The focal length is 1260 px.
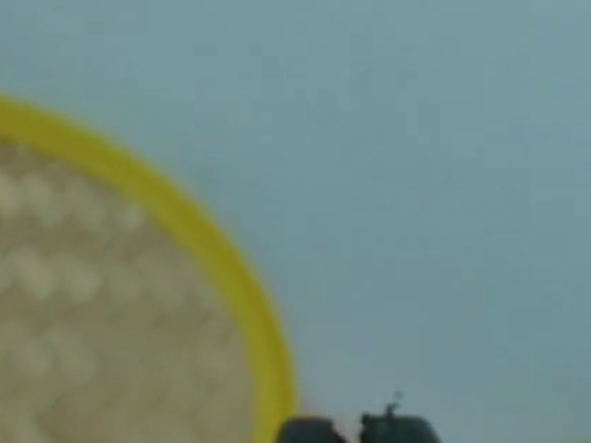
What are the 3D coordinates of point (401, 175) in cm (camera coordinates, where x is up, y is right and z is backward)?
(2.3, 5.3, -62.3)

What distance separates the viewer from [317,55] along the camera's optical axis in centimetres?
60.3

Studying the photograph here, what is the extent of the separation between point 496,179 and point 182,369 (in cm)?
18.9

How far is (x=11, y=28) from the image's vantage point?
0.603m

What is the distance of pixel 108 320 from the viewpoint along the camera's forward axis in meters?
0.543

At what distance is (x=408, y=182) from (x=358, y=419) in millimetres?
133

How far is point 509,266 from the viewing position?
0.638m

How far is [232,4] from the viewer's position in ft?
1.955

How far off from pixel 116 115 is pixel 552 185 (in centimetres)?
21.7

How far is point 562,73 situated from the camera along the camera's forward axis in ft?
1.977

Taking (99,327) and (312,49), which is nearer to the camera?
(99,327)

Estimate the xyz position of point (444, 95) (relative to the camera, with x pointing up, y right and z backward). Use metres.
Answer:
(0.061, 0.073, -0.608)

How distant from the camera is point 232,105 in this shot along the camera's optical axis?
0.613 metres

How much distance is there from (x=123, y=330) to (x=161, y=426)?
0.050 metres

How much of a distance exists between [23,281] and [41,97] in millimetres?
117

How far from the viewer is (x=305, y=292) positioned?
645 millimetres

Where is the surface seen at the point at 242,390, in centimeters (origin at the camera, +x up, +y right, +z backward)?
(-7.2, -2.3, -54.2)

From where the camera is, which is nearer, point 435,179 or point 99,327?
point 99,327

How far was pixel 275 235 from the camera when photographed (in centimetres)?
63.5

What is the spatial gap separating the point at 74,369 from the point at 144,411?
33 millimetres
